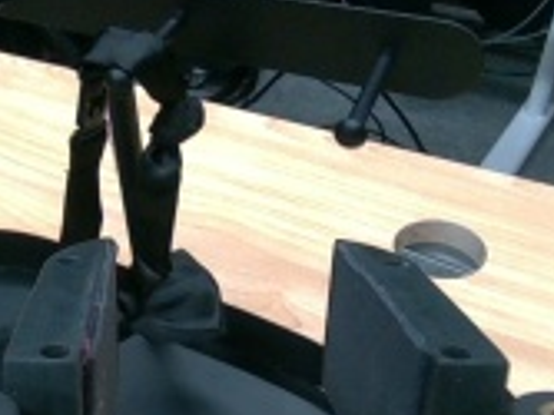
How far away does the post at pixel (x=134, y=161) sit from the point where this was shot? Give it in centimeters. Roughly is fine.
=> 24 centimeters.
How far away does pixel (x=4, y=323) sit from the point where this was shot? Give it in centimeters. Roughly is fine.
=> 37 centimeters.
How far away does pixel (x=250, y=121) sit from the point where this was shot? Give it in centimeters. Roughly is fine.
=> 53 centimeters.
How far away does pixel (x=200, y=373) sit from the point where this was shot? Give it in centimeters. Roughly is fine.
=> 34 centimeters.
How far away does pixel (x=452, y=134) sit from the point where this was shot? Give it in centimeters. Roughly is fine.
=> 166 centimeters.
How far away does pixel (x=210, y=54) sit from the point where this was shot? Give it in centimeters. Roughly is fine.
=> 24 centimeters.
